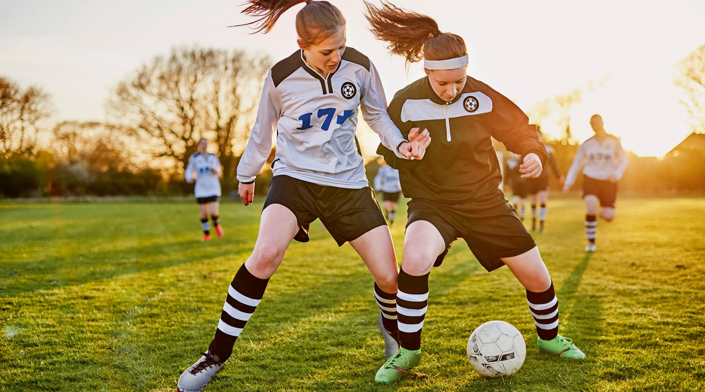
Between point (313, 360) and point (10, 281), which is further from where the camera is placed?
point (10, 281)

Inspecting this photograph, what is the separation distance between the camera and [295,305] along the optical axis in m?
5.04

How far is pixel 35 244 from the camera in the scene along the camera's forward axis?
9.95 meters

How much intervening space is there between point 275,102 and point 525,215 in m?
19.4

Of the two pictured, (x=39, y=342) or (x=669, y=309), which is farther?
(x=669, y=309)

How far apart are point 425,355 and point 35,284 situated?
504 cm

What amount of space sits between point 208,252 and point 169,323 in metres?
4.80

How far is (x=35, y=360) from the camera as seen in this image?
132 inches

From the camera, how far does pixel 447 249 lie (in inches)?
125

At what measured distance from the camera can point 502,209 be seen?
3.13 m

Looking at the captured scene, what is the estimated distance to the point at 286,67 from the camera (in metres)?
3.02

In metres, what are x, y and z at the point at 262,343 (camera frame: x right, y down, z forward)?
(-0.70, 1.15, 3.78)

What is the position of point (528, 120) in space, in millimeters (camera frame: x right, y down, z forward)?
(1180, -506, 3264)

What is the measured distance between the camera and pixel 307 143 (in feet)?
9.82

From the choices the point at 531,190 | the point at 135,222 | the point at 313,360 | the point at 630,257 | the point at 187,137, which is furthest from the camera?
the point at 187,137

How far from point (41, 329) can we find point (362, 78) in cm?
338

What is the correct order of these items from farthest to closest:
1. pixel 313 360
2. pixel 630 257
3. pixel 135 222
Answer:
pixel 135 222 → pixel 630 257 → pixel 313 360

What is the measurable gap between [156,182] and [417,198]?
1581 inches

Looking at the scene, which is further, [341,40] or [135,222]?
[135,222]

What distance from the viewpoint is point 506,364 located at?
9.74 ft

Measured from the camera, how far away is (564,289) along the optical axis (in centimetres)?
569

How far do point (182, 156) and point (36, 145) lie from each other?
15218mm

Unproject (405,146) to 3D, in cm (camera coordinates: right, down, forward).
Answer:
(32, -30, 293)
